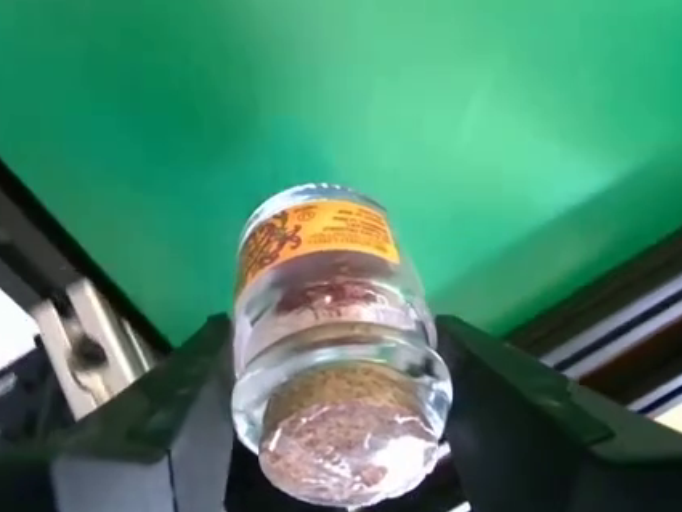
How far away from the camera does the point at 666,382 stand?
0.22 m

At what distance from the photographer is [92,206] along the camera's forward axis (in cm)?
13.7

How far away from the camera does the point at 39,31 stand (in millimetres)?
115

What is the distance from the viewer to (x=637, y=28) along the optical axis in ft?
0.52

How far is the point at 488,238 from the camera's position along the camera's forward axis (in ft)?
0.59

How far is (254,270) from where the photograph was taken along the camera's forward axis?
10.6cm

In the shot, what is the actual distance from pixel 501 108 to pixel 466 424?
0.350ft

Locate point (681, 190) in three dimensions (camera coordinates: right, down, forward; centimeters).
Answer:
(12.0, -2.3, 19.3)

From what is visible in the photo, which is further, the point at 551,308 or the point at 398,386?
the point at 551,308

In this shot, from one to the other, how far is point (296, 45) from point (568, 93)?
0.282 ft

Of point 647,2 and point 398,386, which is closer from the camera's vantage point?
point 398,386

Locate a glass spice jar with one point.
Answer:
(329, 323)

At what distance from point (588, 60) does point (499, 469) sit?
0.13 metres

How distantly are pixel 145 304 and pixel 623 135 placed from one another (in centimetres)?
16.2

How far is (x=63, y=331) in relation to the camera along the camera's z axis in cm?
14.0

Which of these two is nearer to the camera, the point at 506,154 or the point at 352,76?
the point at 352,76

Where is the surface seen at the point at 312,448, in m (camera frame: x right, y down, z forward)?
(-0.005, 0.030, 0.082)

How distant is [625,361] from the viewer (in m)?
0.21
